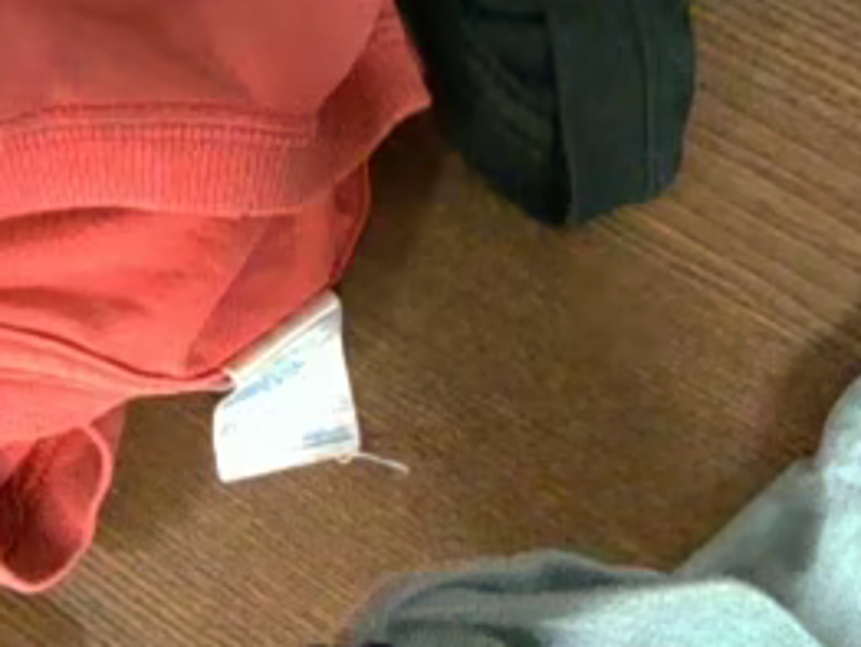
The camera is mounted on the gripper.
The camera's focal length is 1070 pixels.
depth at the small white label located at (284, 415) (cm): 23.4
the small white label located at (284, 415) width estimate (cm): 2.7
